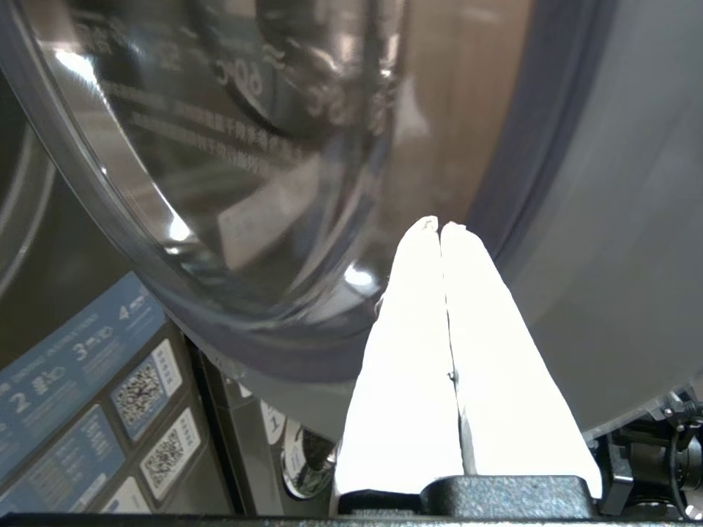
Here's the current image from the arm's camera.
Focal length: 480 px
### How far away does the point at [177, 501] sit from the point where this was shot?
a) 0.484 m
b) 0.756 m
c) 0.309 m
b)

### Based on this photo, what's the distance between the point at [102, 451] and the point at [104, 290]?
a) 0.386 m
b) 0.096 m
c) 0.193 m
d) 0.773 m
c)

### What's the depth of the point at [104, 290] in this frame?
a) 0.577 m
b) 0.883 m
a)

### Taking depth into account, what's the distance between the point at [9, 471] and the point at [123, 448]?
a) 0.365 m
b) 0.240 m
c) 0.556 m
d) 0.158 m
d)

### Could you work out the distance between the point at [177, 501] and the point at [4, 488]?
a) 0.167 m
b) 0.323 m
b)

